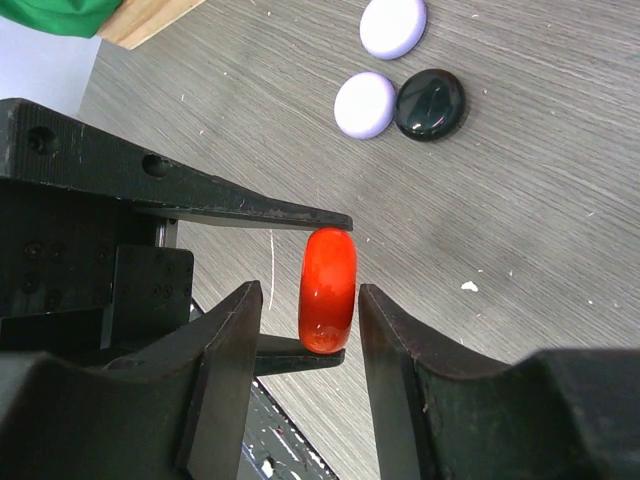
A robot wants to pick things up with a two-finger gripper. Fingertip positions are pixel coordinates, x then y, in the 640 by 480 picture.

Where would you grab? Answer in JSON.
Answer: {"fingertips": [[405, 65], [416, 161]]}

